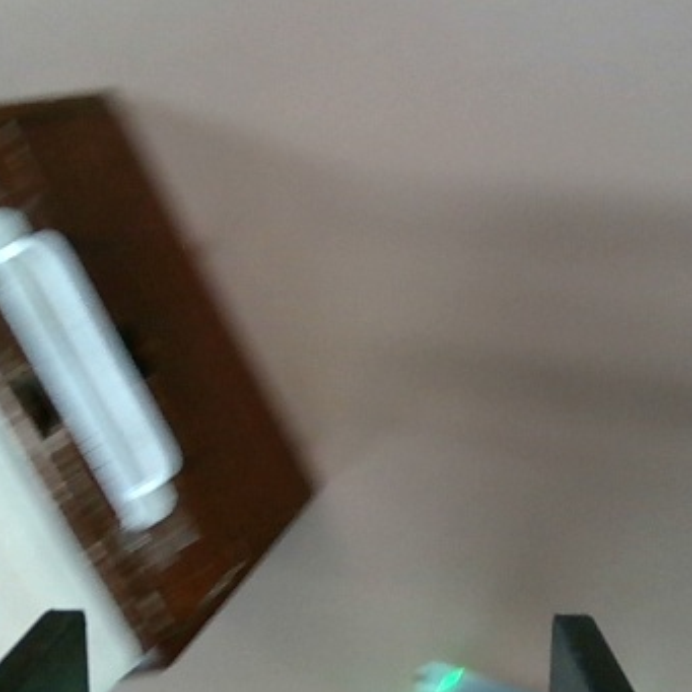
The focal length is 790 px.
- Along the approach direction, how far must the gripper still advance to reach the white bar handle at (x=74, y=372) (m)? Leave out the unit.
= 0.305
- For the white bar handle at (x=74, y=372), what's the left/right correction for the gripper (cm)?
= 16.4 to the left
